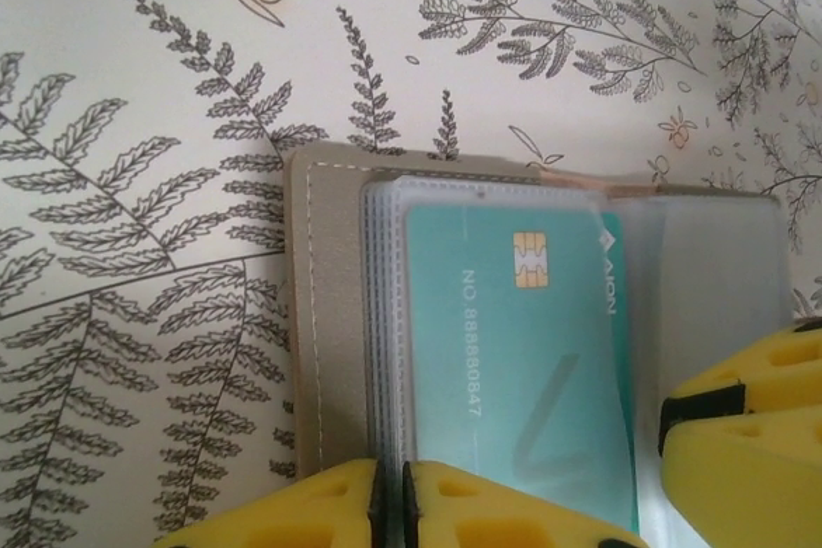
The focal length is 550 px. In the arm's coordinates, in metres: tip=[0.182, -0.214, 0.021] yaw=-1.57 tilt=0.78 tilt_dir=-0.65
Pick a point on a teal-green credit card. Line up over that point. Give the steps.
Teal-green credit card: pixel (519, 355)
Where the gripper would land: (365, 475)
Offset right in the picture ~ 0.026 m
Offset up in the picture ~ 0.022 m
Picture right, in the arm's axes = (cos(yaw), sin(yaw)) = (cos(-1.57), sin(-1.57)) = (0.001, -1.000)
Picture up, in the arm's axes = (-sin(yaw), cos(yaw)) = (1.000, 0.001)
Move = offset right * picture right + offset up * picture up = 0.026 * (0.001, -1.000) + 0.022 * (1.000, 0.001) = (0.022, -0.026) m
Target = tip + move = (0.182, -0.214) + (0.022, -0.026) = (0.204, -0.240) m
Distance to move = sqrt(0.022**2 + (-0.026)**2) = 0.034 m
Lined up before moving (within 0.02 m)? 0.034 >= 0.02, so no
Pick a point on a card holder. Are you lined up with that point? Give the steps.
Card holder: pixel (328, 313)
Where the gripper would land: (365, 475)
Offset right in the picture ~ -0.011 m
Offset up in the picture ~ 0.029 m
Picture right, in the arm's axes = (cos(yaw), sin(yaw)) = (cos(-1.57), sin(-1.57)) = (0.001, -1.000)
Picture up, in the arm's axes = (-sin(yaw), cos(yaw)) = (1.000, 0.001)
Move = offset right * picture right + offset up * picture up = -0.011 * (0.001, -1.000) + 0.029 * (1.000, 0.001) = (0.029, 0.011) m
Target = tip + move = (0.182, -0.214) + (0.029, 0.011) = (0.211, -0.203) m
Distance to move = sqrt(0.029**2 + 0.011**2) = 0.031 m
Lined up (within 0.02 m)? 0.031 >= 0.02, so no
